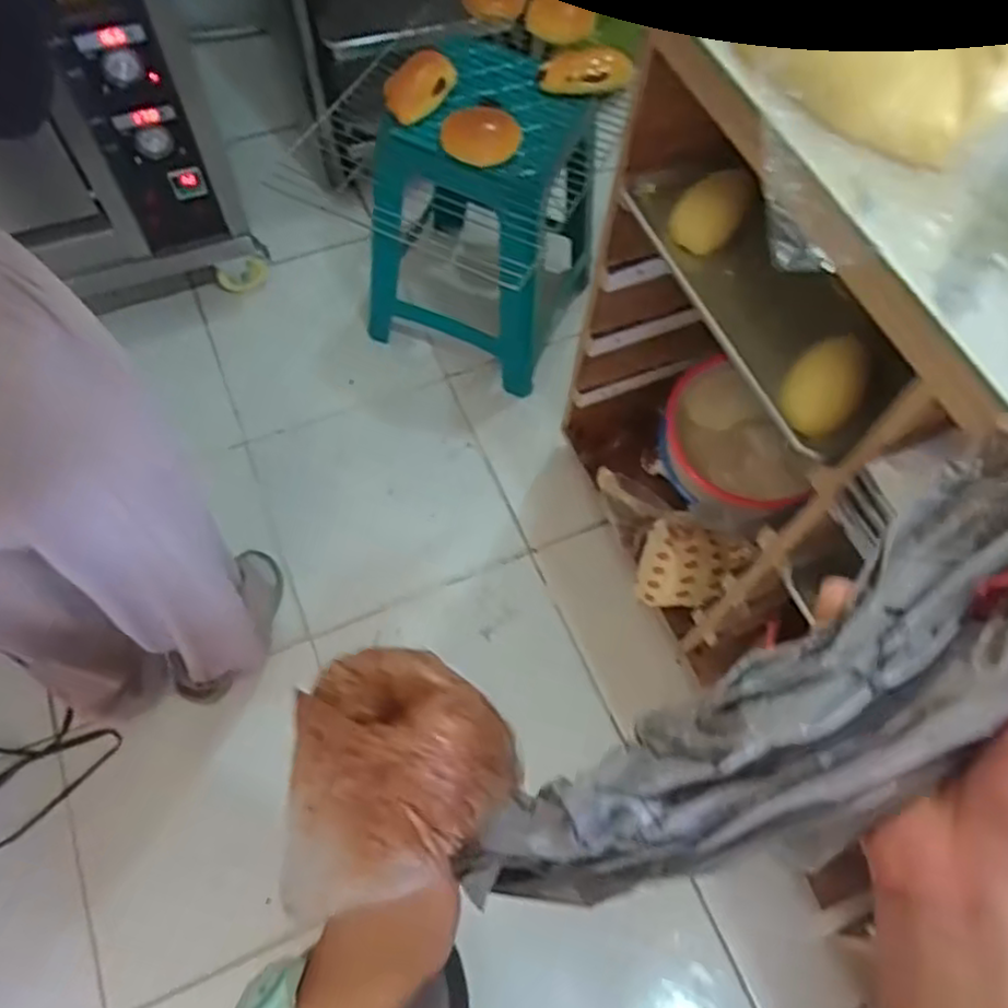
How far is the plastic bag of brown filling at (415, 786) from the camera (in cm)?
28.8
